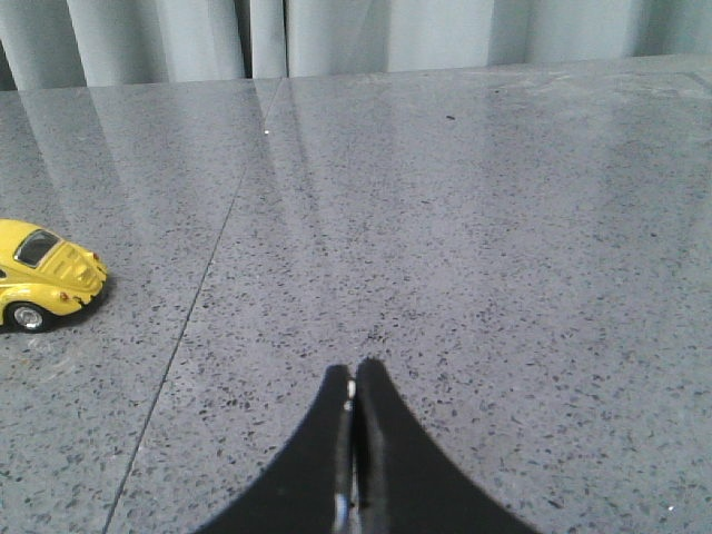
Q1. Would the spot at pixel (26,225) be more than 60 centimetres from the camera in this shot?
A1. No

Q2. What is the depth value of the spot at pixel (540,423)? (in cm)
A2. ~19.0 centimetres

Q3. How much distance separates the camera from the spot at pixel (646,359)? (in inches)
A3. ~8.4 inches

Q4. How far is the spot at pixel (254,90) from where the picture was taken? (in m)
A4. ~0.606 metres

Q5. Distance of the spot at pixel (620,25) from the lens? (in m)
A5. ~0.644 metres

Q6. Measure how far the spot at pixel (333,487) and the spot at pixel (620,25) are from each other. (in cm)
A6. ~71.8 centimetres

